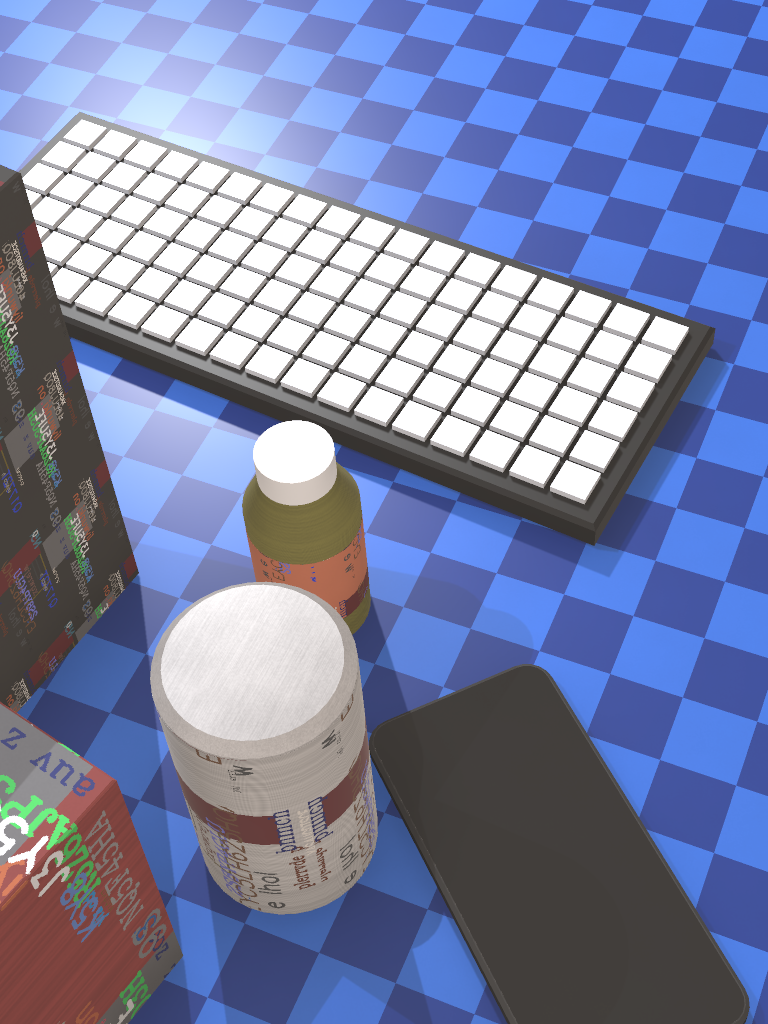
* **the bottle seen at (307, 519) → the can seen at (269, 743) length (metres):** 0.126
* **camera-to-can seen at (269, 743) distance (metres):** 0.492
* **range delta the keyboard seen at (360, 324) minus the spot at pixel (53, 1003) (metres):** 0.236
* **farther object (the spot at pixel (645, 399) | the spot at pixel (29, 535)):** spot at pixel (645, 399)
* **depth gap the spot at pixel (709, 300) vs the bottle seen at (307, 519) (metres):** 0.166
